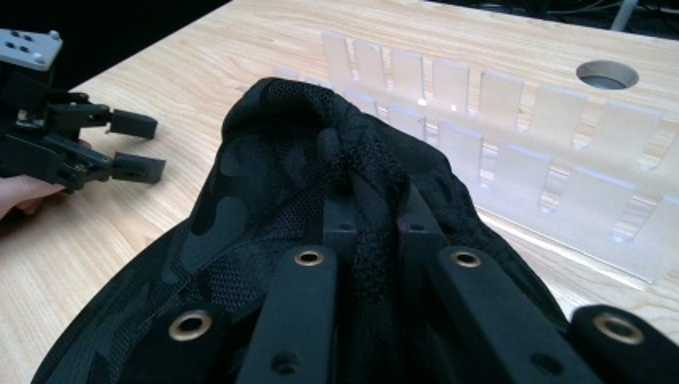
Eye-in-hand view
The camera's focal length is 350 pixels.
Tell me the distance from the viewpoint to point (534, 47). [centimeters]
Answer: 37 cm
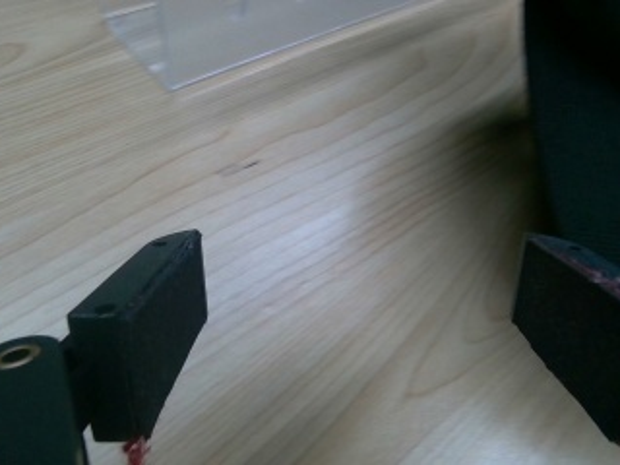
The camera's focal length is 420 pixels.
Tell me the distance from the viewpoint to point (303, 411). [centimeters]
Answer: 13 cm
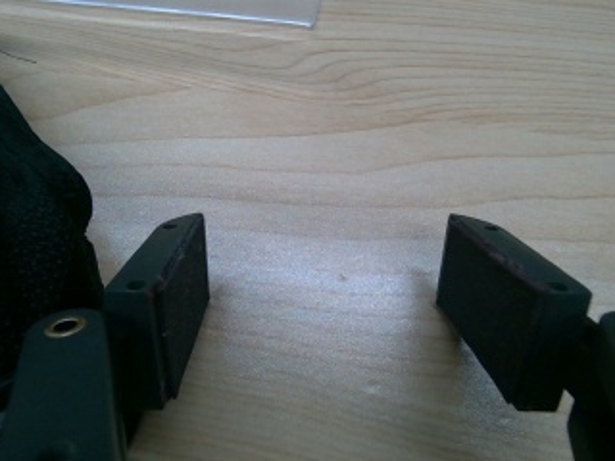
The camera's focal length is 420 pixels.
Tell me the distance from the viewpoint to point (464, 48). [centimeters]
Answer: 15 cm
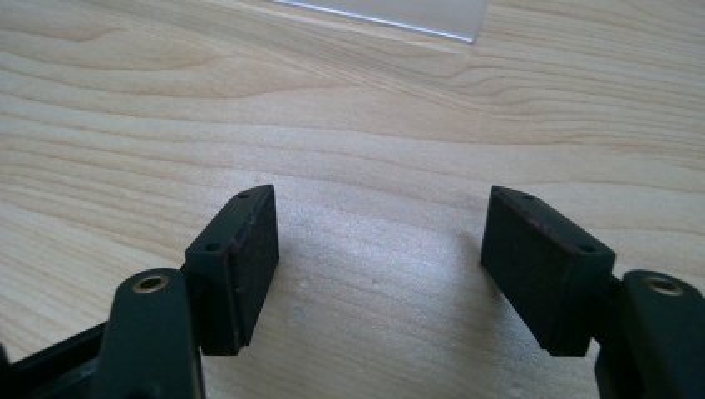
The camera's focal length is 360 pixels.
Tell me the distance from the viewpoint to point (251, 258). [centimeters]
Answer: 7 cm
